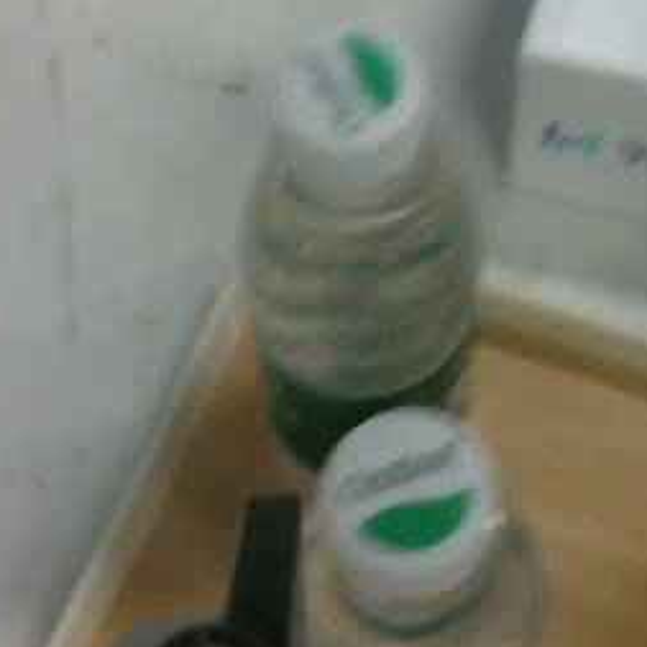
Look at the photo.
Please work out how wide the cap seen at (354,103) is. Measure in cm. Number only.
3.1

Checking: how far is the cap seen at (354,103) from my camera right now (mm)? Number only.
311

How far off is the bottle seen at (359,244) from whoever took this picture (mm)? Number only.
336

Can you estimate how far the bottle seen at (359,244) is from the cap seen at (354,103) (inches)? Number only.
1.5

